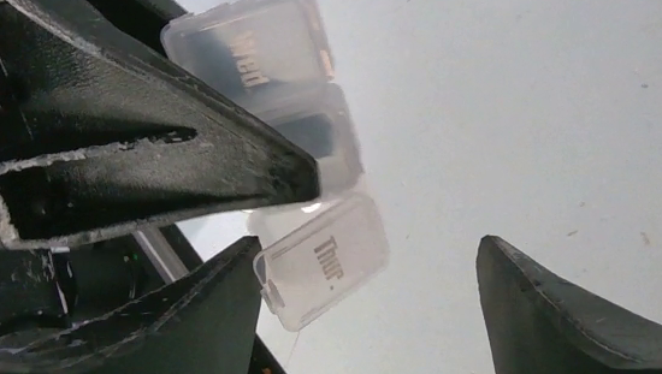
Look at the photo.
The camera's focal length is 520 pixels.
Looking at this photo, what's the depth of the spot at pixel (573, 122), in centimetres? Roughly 28.4cm
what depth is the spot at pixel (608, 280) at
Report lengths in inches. Roughly 10.7in
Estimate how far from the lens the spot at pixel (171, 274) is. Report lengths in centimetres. Roughly 46.4cm
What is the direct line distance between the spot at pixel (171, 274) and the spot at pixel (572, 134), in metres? Roughly 0.346m
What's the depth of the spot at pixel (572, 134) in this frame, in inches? Roughly 11.2in
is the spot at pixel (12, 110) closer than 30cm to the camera Yes
